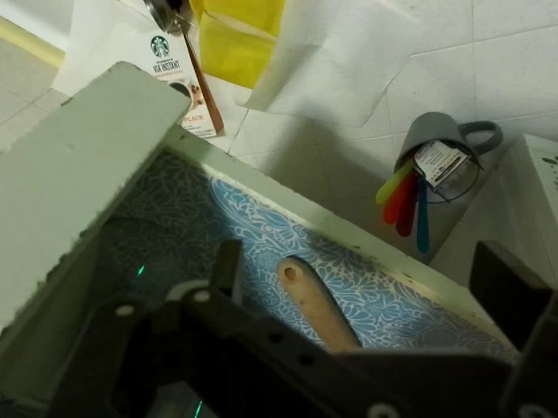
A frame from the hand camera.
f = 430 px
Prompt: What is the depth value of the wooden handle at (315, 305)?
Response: roughly 28.8cm

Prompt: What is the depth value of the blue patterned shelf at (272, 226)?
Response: roughly 27.0cm

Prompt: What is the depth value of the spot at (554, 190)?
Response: roughly 45.9cm

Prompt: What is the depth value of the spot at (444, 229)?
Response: roughly 68.9cm

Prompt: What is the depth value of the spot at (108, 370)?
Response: roughly 8.7cm

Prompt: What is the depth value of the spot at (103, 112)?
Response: roughly 20.7cm

